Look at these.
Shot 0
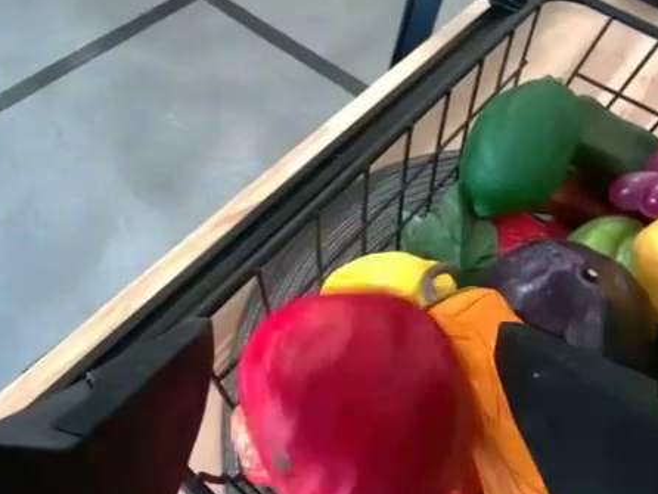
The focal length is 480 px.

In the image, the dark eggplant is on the right.
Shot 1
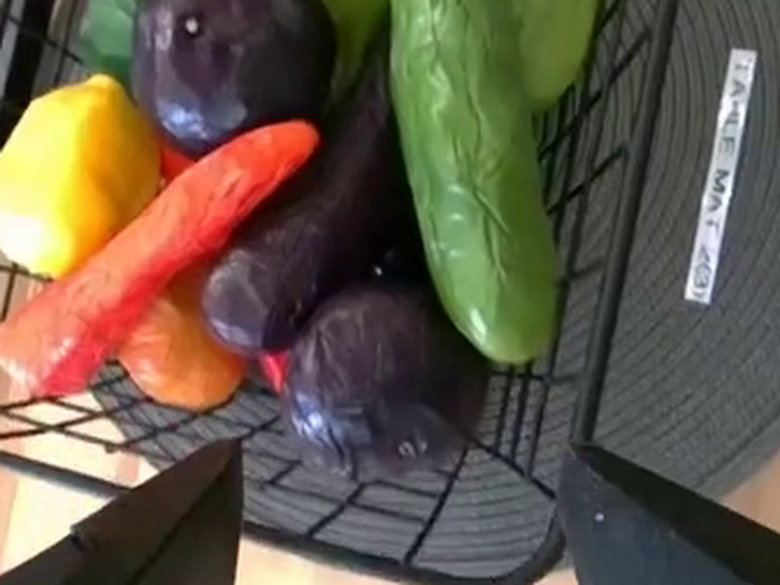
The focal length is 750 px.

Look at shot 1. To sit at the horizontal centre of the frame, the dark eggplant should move right.
